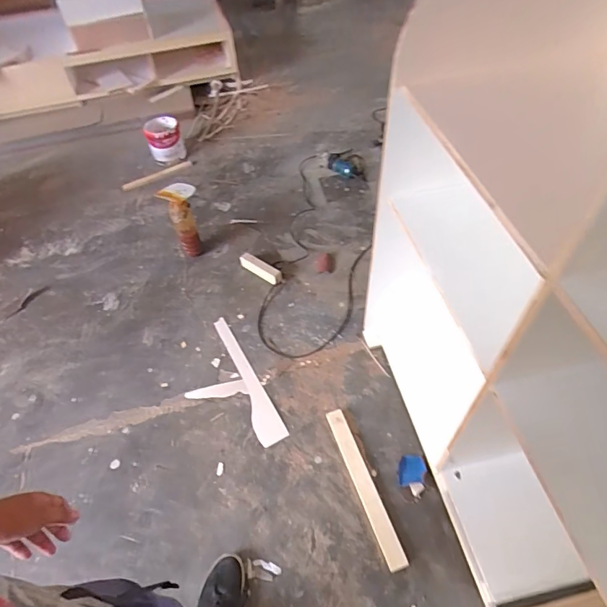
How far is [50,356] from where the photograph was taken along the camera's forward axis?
1653 millimetres

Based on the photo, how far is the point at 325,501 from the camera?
127.3 cm

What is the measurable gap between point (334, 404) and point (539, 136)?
39.68 inches

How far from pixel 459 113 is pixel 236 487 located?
1.24 meters

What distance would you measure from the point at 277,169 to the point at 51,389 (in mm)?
1654

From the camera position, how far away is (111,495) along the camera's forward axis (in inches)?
51.38

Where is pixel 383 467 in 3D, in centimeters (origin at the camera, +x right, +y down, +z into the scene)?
(24.6, 50.7, 133.1)

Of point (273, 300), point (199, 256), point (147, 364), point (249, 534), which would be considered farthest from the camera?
point (199, 256)

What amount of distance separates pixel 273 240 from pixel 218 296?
0.44 meters

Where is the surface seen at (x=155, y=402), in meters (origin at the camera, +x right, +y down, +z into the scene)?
(-0.515, 0.346, 1.503)

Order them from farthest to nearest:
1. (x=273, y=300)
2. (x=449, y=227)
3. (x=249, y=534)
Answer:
(x=273, y=300) > (x=449, y=227) > (x=249, y=534)

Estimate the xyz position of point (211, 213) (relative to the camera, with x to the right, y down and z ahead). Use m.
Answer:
(-0.480, -0.469, 2.249)

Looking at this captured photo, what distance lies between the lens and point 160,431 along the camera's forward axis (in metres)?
1.44

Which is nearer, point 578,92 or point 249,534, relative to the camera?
point 578,92

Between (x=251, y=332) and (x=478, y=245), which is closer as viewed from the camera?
(x=478, y=245)

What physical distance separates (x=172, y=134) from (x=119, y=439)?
167.1 centimetres

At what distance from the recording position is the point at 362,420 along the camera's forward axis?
141.2cm

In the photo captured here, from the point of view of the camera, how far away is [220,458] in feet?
4.50

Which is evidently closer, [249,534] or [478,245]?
[249,534]

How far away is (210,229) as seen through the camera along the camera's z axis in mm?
2033

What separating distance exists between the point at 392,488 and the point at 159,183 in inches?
72.37

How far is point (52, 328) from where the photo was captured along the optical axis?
173.9 cm

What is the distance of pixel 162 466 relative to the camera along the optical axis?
1.37 m
